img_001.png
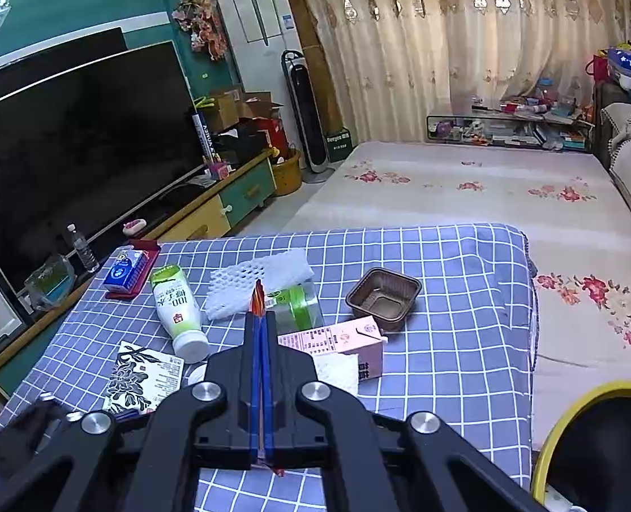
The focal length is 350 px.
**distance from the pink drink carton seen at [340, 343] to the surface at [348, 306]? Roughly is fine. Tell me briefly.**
I get 106 millimetres.

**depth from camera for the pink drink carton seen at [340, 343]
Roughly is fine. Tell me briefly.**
Roughly 304 millimetres.

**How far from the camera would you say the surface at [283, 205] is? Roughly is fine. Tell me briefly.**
Roughly 2273 millimetres.

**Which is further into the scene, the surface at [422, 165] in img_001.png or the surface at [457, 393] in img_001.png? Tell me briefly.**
Looks like the surface at [422, 165] in img_001.png.

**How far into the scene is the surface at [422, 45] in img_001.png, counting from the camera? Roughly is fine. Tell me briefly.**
It's about 2208 millimetres away.

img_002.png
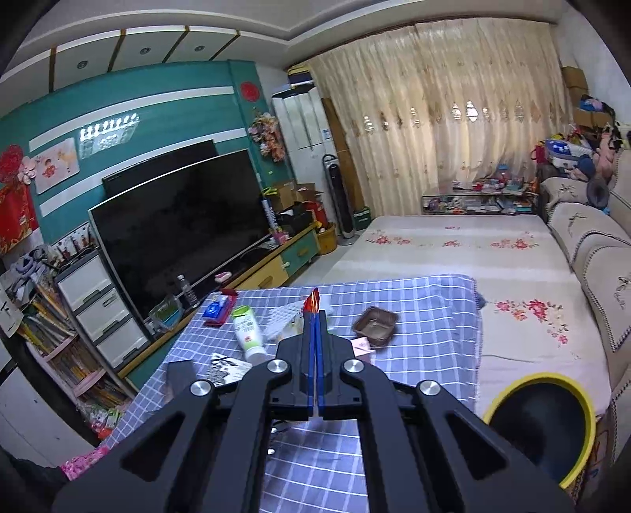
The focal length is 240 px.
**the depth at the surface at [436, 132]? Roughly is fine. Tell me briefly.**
It's roughly 2108 millimetres from the lens.

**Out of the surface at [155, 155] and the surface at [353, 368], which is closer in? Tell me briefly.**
The surface at [353, 368] is the nearer one.

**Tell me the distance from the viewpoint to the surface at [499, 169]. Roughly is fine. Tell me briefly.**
Close to 1880 millimetres.

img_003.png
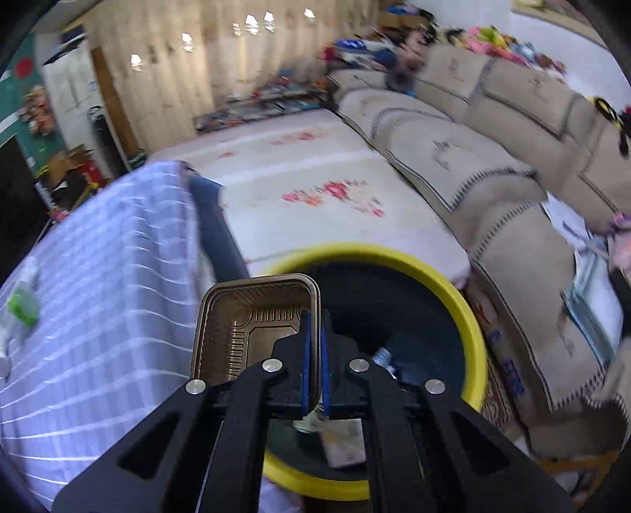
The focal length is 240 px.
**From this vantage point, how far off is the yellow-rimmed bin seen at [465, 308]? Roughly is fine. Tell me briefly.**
It's about 186 millimetres away.

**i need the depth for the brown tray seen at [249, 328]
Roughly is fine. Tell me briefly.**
That's 133 millimetres.

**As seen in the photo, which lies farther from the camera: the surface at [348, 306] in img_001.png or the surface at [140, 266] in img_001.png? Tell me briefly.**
The farther one is the surface at [140, 266] in img_001.png.

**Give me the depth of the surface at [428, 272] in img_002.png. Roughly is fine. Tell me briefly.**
Approximately 1400 millimetres.

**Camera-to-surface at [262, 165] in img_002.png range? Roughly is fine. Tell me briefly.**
Estimated at 2363 millimetres.

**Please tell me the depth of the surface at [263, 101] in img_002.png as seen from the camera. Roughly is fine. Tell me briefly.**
The depth is 2295 millimetres.

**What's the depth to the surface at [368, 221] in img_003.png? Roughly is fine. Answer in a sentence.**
The camera is 944 millimetres from the surface at [368, 221] in img_003.png.

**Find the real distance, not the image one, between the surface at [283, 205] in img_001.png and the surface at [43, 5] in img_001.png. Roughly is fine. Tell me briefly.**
I'd say 1988 millimetres.

